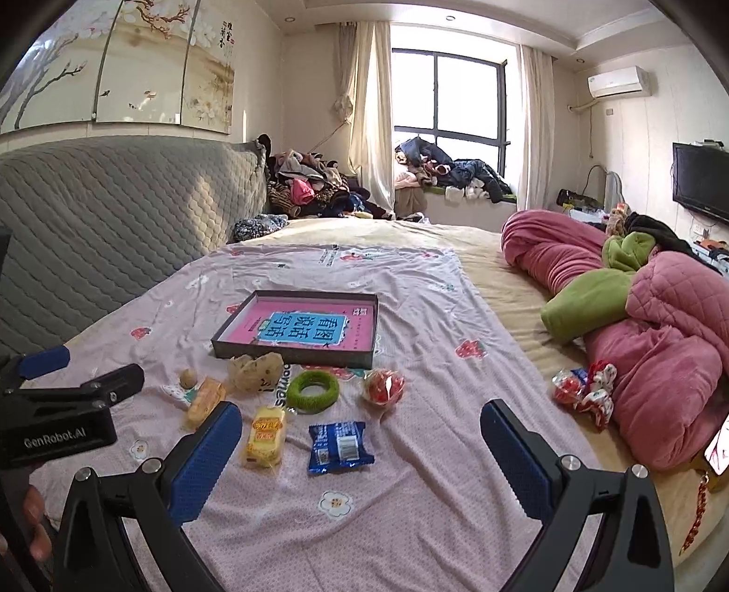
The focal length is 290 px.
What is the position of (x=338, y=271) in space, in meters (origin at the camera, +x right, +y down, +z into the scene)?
(-0.077, -0.071, 0.848)

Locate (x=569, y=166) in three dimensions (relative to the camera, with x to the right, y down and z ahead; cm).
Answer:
(236.8, -157.0, 245.9)

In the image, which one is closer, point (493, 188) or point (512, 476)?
point (512, 476)

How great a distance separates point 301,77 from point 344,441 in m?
3.349

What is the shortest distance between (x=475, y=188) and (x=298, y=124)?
77.91 inches

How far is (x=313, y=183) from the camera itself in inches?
80.94

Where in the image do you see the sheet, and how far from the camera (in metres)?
(413, 484), 0.259 metres

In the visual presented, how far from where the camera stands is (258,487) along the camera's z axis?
241 millimetres

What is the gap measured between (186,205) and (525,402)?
4.400 feet

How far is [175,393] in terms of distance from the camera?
14.11 inches

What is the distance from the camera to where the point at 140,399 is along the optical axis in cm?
33.8

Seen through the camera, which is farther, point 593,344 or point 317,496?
point 593,344

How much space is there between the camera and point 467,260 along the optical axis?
106.6 cm

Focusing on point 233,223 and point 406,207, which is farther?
point 406,207

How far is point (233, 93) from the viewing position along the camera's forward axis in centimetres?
156.5

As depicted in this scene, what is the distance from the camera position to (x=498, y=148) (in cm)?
310.7

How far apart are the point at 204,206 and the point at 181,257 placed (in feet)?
1.021

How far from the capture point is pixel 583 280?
52.5cm
